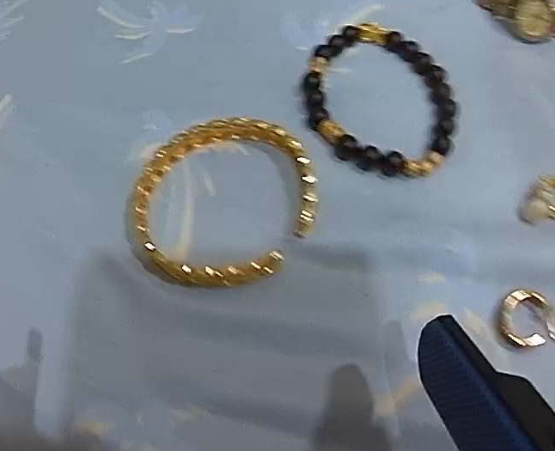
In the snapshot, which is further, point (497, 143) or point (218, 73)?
point (218, 73)

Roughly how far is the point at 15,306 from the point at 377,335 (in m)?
0.113

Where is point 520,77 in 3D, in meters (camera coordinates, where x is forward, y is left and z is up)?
(0.189, -0.098, 0.055)

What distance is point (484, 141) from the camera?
17.7cm

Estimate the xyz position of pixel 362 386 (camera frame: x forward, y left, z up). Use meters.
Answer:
(0.142, -0.025, -0.045)

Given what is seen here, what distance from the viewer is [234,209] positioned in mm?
169

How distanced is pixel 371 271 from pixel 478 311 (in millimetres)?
35

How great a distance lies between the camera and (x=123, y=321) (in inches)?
6.00

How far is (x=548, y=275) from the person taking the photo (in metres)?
0.153

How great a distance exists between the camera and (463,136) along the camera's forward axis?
178 millimetres

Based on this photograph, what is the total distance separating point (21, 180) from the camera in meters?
0.176

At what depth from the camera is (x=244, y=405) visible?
141 mm

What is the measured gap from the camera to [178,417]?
0.456 ft

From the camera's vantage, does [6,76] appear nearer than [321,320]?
No

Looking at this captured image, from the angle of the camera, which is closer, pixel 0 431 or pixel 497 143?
pixel 0 431

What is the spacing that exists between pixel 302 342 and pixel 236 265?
3.1cm

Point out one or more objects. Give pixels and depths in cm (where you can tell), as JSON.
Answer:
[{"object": "gold chain-link cuff bracelet", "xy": [224, 205]}, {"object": "blue bedsheet", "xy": [27, 94], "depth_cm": 19.7}]
